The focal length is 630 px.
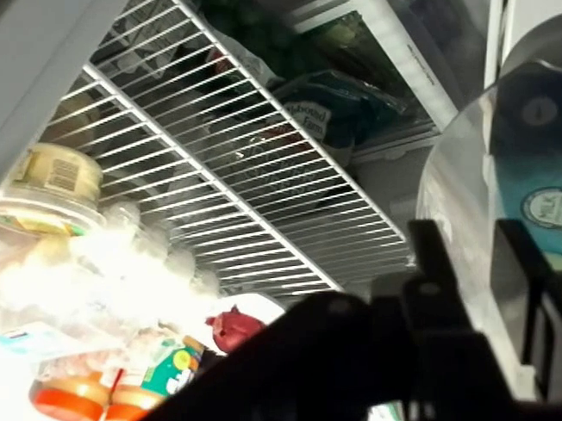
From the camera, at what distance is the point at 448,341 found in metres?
0.10

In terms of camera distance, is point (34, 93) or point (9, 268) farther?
point (9, 268)

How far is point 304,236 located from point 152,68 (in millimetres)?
418

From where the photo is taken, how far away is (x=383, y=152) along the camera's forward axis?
1219 millimetres

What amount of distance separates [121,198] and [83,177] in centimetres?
8.3

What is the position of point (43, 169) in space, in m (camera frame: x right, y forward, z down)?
(-0.218, 0.618, -0.039)

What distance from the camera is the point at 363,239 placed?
1086mm

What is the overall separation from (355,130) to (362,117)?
30 millimetres

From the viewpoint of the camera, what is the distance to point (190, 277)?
770mm

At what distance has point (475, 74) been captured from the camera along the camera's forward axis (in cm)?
118.7

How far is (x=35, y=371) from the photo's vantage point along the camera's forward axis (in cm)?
91.8

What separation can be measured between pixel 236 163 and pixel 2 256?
435mm

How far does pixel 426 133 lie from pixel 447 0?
0.25 metres

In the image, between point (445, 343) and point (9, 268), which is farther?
point (9, 268)

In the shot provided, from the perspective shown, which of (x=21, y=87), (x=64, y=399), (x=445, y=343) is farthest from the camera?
(x=64, y=399)

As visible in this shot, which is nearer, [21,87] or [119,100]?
[21,87]

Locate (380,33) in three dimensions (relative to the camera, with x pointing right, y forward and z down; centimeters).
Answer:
(16.0, 99.8, -28.5)

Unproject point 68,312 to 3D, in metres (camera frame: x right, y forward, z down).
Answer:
(-0.227, 0.720, 0.110)

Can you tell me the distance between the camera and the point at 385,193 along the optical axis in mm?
1171

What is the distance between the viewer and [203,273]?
31.05 inches

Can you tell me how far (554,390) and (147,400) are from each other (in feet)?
2.76

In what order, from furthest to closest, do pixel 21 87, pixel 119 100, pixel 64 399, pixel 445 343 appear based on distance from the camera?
pixel 64 399 > pixel 119 100 > pixel 21 87 > pixel 445 343

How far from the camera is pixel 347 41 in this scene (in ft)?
3.46
